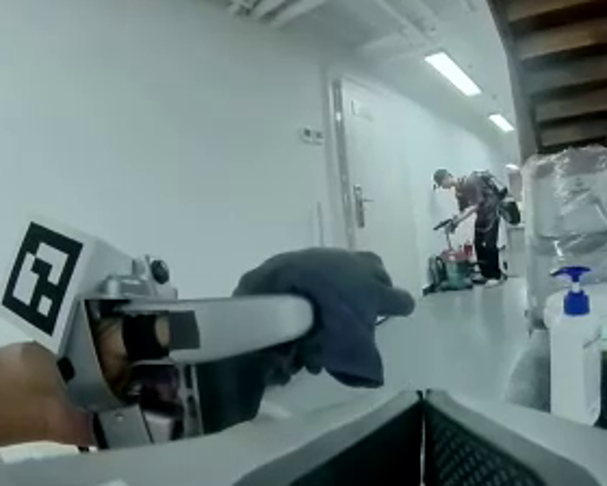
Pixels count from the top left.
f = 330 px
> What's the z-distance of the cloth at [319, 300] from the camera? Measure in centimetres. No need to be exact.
~18 centimetres.
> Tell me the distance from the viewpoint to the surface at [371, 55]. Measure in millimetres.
~2658 millimetres.
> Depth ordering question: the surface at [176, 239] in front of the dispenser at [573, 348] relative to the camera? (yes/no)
No.
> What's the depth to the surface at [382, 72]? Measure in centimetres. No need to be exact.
~284 centimetres.
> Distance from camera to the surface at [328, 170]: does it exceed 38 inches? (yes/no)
Yes.
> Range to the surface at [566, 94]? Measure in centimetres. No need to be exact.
~163 centimetres.
